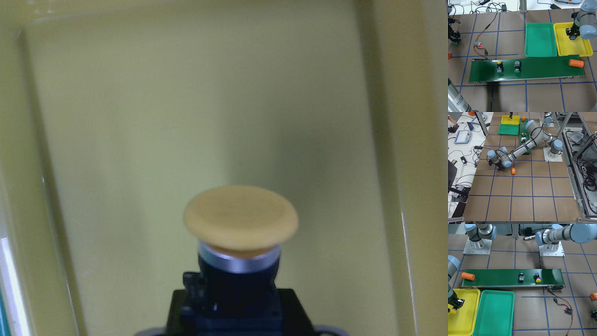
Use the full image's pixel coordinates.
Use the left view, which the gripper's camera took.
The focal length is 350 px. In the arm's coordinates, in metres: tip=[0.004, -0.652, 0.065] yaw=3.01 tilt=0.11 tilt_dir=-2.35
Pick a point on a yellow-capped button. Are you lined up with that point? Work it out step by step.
Yellow-capped button: pixel (241, 217)
Going straight down, the gripper lands at: (233, 313)
Error right in the picture ≈ 0.001 m
Error up in the picture ≈ 0.046 m
Picture right, in the arm's axes = (cos(yaw), sin(yaw)) = (cos(3.01), sin(3.01)) = (-0.991, 0.131)
Picture up, in the arm's axes = (-sin(yaw), cos(yaw)) = (-0.131, -0.991)
Move = error right · picture right + error up · picture up = 0.001 · (-0.991, 0.131) + 0.046 · (-0.131, -0.991) = (-0.007, -0.045) m
New position = tip + move = (0.004, -0.652) + (-0.007, -0.045) = (-0.003, -0.697) m
Distance to move = √((-0.007)² + (-0.045)²) = 0.046 m
Lined up (within 0.02 m)? 0.046 ≥ 0.02, so no
